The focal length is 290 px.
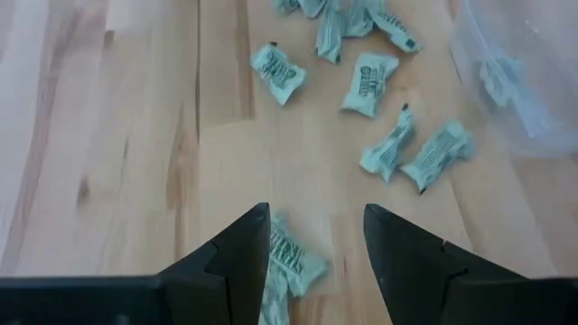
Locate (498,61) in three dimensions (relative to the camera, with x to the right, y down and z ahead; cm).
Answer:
(16.4, -8.2, 22.9)

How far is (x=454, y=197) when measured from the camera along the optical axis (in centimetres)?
19.7

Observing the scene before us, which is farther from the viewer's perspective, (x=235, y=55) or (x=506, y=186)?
(x=235, y=55)

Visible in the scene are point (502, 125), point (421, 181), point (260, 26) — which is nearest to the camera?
point (421, 181)

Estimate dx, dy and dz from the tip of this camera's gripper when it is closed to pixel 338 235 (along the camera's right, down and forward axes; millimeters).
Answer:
(20, 27, 81)

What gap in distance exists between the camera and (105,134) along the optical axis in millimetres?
224

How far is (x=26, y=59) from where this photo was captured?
254 mm

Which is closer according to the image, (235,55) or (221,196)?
(221,196)

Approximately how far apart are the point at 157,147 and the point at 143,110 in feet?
0.121

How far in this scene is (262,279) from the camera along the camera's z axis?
9.1 centimetres

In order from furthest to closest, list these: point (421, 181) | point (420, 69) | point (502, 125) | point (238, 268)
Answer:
1. point (420, 69)
2. point (502, 125)
3. point (421, 181)
4. point (238, 268)

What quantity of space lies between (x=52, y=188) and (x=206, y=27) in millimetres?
177

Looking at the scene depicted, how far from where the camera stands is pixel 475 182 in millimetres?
200

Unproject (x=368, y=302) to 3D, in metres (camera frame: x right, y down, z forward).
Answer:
(0.047, 0.083, 0.176)

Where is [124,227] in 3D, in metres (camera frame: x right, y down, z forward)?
(-0.114, 0.042, 0.198)

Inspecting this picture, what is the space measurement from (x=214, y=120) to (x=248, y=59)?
0.063 m

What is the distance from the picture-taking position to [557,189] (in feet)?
0.643

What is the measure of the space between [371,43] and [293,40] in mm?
67

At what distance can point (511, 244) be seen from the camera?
0.184 metres

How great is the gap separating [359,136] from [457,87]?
9.1 cm

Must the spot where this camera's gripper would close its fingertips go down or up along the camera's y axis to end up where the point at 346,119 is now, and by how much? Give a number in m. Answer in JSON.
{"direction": "up", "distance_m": 0.054}

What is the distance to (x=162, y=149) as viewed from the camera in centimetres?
21.8

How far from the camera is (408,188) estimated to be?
0.200m

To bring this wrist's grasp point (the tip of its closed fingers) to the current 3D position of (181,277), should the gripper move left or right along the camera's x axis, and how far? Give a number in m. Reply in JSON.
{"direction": "left", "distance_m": 0.032}

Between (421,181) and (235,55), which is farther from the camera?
(235,55)

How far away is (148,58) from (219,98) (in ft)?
0.258

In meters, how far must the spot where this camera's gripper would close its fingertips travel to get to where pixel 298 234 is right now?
0.086
